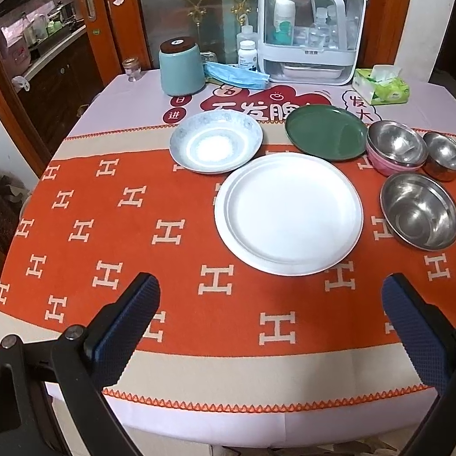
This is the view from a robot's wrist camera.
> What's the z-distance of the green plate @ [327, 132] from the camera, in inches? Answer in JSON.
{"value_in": 21.4}
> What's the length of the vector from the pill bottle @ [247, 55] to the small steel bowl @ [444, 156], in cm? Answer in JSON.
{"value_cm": 53.1}
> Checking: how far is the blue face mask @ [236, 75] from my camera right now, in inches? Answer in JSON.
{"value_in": 24.9}
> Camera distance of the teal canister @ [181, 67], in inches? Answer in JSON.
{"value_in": 22.3}
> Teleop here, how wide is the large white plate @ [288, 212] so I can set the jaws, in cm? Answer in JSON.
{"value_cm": 22.9}
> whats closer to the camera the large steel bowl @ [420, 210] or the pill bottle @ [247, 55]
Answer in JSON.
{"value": "large steel bowl"}
